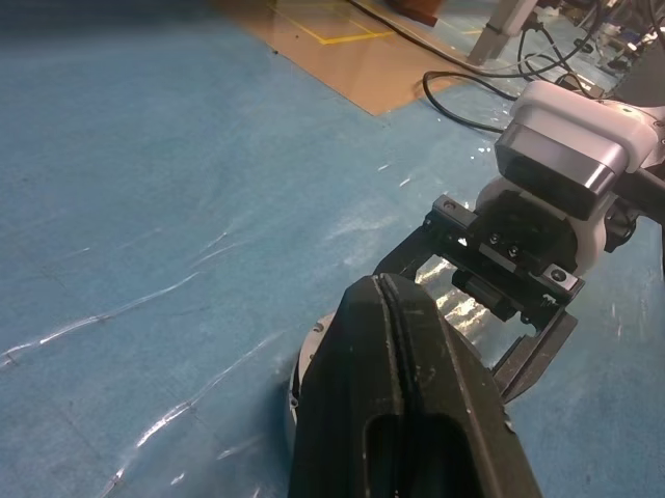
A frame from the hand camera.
1. How far from the camera would you say the point at (382, 110) is?
(1) 10.7 inches
(2) 18.5 inches
(2) 18.5 inches
2. In this photo, does the point at (170, 434) lie less than 8.7 inches from the point the shot was taken from?
(1) Yes
(2) No
(1) Yes
3. How far would I have to move to get from the point at (356, 98) to the point at (345, 261) in a straight line?
(1) 7.3 inches
(2) 10.5 inches
(3) 15.2 inches
(2) 10.5 inches
4. What's the difference between how far the point at (345, 261) is and how far the point at (368, 284) is from the camera?
(1) 7.5 inches
(2) 4.0 inches
(1) 7.5 inches
5. What's the depth of the point at (356, 98) in this frame?
(1) 18.6 inches
(2) 5.2 inches
(3) 35.0 inches
(4) 9.8 inches
(1) 18.6 inches
6. Okay, the point at (222, 252) versus the point at (552, 145): which one's closer to the camera?
(1) the point at (552, 145)
(2) the point at (222, 252)
(1) the point at (552, 145)
